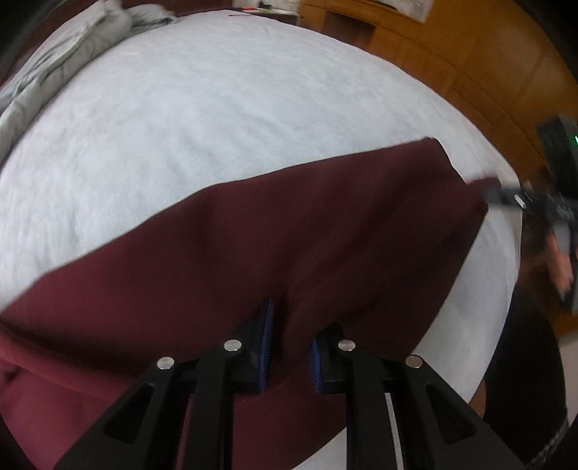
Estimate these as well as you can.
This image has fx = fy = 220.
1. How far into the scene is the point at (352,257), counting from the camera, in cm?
15 centimetres
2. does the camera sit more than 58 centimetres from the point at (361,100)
nope
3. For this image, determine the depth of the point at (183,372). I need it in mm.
70 millimetres
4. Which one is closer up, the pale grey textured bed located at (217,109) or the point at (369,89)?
the pale grey textured bed located at (217,109)
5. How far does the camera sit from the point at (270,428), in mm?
99 millimetres
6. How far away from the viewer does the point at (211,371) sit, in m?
0.06 metres
